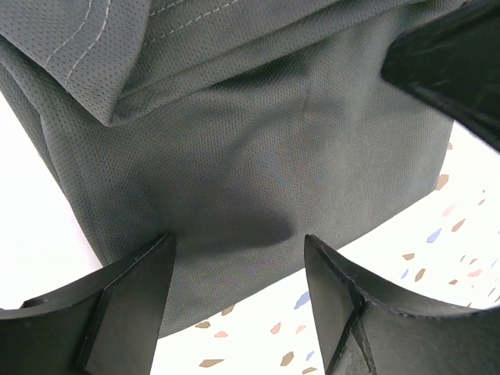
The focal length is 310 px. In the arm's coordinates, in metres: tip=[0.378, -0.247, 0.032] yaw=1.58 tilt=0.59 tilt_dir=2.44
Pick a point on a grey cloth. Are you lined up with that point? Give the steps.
Grey cloth: at (238, 126)
Where the gripper would land: (230, 229)
Offset right in the picture ≈ 0.003 m
Offset up in the picture ≈ 0.053 m
Picture right, in the arm's axes = (cos(yaw), sin(yaw)) = (cos(1.58), sin(1.58)) = (-0.009, 1.000)
Picture up, in the arm's axes = (-sin(yaw), cos(yaw)) = (-1.000, -0.009)
Move = offset right · picture right + offset up · picture up = 0.003 · (-0.009, 1.000) + 0.053 · (-1.000, -0.009) = (-0.053, 0.003) m
Target = tip + move = (0.378, -0.247) + (-0.053, 0.003) = (0.325, -0.244) m
Length of the move = √((-0.053)² + 0.003²) = 0.053 m
Lined up (within 0.02 m)? 0.053 ≥ 0.02, so no
